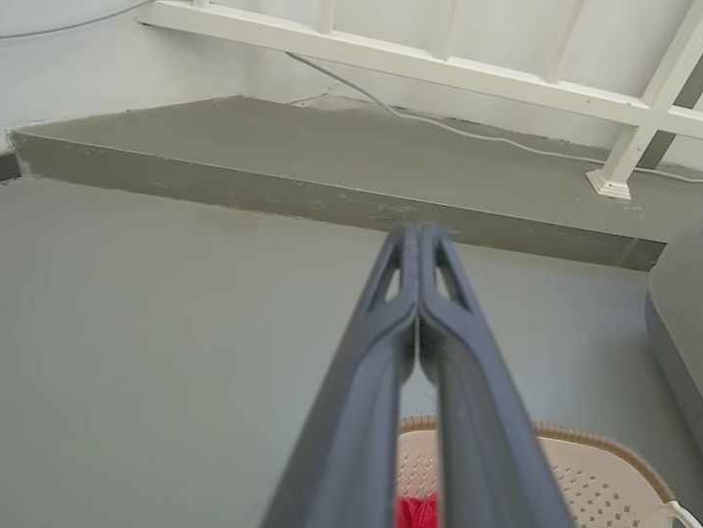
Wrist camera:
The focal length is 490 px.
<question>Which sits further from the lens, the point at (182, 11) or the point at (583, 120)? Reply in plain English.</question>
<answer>I think the point at (583, 120).</answer>
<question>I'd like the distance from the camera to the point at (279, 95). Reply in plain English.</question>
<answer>Maybe 95.9cm.</answer>
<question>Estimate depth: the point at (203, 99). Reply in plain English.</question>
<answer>The point at (203, 99) sits about 89.6cm away.</answer>
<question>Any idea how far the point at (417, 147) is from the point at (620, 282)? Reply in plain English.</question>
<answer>Just about 44.3cm.</answer>
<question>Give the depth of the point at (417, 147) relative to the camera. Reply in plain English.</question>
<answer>Approximately 90.0cm.</answer>
